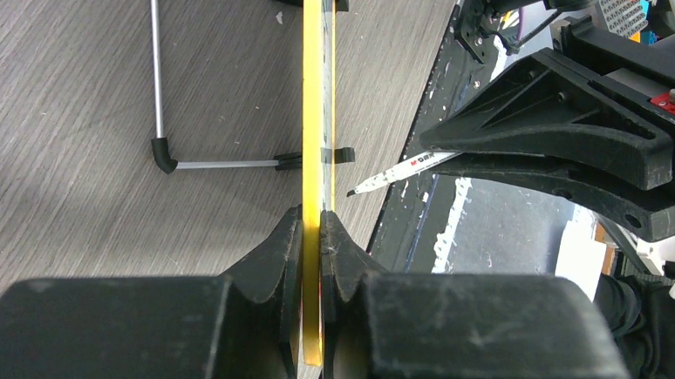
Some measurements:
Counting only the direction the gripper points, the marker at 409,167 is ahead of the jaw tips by 7 centimetres.
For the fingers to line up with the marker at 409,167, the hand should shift 6 centimetres to the right.
